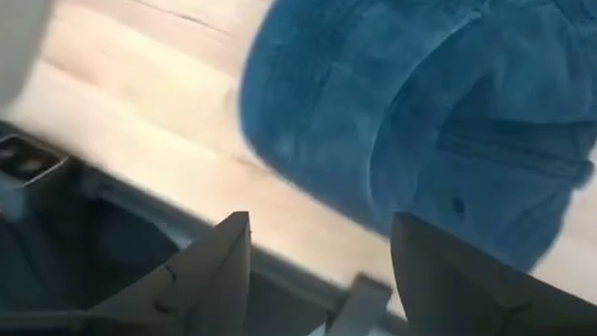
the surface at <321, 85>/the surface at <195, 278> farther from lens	the surface at <321, 85>
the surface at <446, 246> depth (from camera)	9 cm
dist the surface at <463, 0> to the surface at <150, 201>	23 cm
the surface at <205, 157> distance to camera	27 cm
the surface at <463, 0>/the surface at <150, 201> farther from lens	the surface at <150, 201>
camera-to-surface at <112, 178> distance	29 cm
